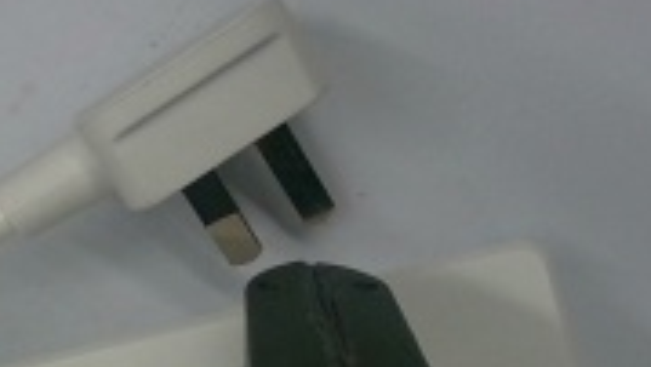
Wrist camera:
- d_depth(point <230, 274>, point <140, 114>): 0.030 metres
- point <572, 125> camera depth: 0.141 metres
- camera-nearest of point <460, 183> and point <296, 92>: Point <296, 92>
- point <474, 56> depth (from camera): 0.144 metres
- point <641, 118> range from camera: 0.141 metres
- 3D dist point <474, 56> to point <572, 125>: 0.020 metres
